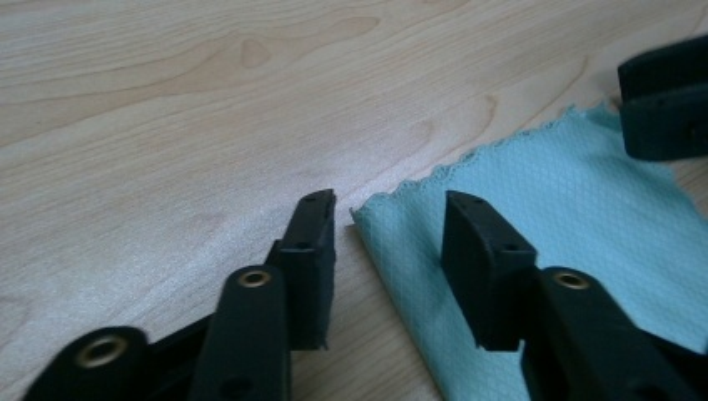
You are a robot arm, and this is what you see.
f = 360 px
Of the cloth seen at (576, 226) and the spot at pixel (122, 371), the one with the larger depth is the cloth seen at (576, 226).
distance from the spot at pixel (247, 274) to the cloth seen at (576, 226) is roughly 11.6 cm
In terms of distance to the camera, between the spot at pixel (247, 274) and the spot at pixel (284, 35) the larger belongs to the spot at pixel (284, 35).
From the viewpoint of this photo, the spot at pixel (92, 124) is 11.7 cm away.
Seen from the camera, the spot at pixel (369, 67) lies at a depth of 14.8 cm.
As for the spot at pixel (475, 299) and the spot at pixel (256, 236), the farther away is the spot at pixel (256, 236).
